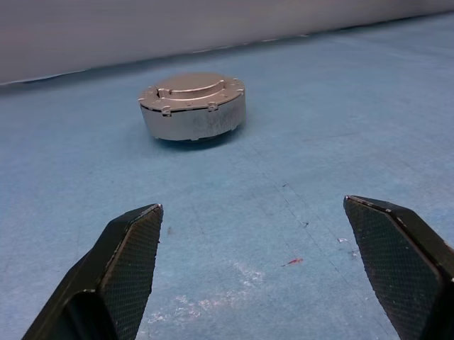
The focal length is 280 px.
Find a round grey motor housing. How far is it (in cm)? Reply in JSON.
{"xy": [191, 106], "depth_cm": 20.6}
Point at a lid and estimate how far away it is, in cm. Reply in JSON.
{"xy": [189, 91], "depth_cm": 21.4}
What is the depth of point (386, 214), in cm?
7.7
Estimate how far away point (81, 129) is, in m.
0.259
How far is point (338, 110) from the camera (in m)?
0.266
